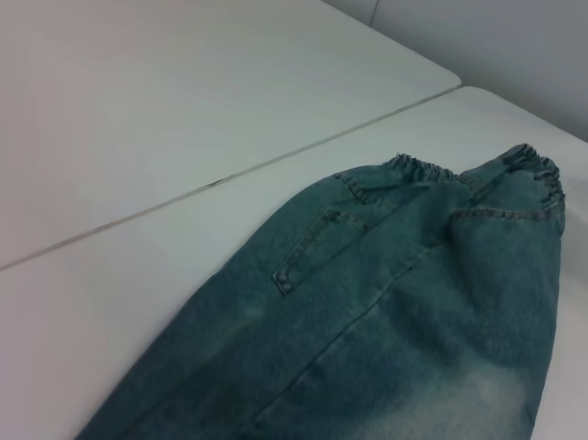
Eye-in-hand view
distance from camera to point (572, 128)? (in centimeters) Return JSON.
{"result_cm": 78.5}
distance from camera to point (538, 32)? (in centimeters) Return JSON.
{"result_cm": 75.8}
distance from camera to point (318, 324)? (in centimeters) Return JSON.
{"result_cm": 38.4}
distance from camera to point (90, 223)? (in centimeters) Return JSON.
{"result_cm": 41.9}
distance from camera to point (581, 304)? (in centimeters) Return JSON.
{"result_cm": 48.1}
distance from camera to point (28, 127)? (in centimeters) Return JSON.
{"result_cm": 48.8}
